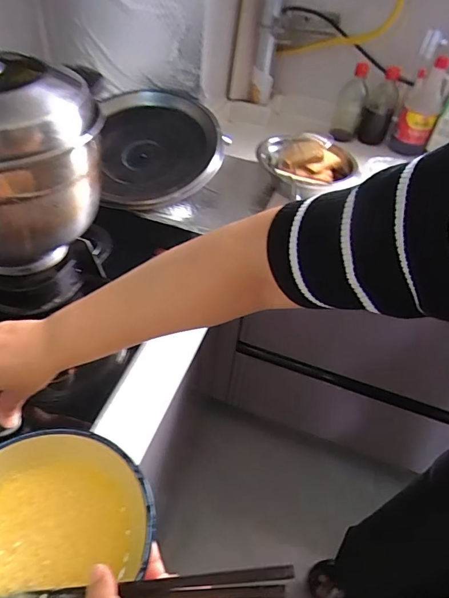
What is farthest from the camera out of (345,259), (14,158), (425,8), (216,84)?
(216,84)

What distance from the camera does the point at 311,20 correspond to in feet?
3.317

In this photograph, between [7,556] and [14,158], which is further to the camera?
[14,158]

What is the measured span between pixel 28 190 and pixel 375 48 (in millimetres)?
930

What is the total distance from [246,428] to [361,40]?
1.115m

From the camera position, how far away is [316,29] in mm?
1027

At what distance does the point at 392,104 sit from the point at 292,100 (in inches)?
10.85

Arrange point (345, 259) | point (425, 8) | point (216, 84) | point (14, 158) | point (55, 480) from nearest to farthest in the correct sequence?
point (345, 259) → point (55, 480) → point (14, 158) → point (425, 8) → point (216, 84)

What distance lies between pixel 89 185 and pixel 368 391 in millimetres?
833

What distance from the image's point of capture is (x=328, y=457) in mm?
1301

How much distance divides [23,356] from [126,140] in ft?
2.344

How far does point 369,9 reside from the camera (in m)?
1.092

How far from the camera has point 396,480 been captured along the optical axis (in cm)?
124.8

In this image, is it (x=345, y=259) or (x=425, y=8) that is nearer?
(x=345, y=259)

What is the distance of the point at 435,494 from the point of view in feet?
2.063

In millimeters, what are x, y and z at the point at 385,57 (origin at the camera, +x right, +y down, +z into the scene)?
(413, -618, 1063)

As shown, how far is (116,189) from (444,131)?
820 mm

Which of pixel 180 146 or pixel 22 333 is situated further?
pixel 180 146

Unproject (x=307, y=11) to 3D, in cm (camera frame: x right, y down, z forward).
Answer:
(20.0, -69.4, 100.0)

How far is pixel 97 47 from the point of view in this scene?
100.7 centimetres

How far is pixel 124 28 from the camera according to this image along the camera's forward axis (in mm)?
964

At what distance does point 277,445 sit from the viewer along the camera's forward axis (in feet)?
4.341

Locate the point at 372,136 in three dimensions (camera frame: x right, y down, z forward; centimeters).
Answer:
(39.5, -43.7, 111.2)
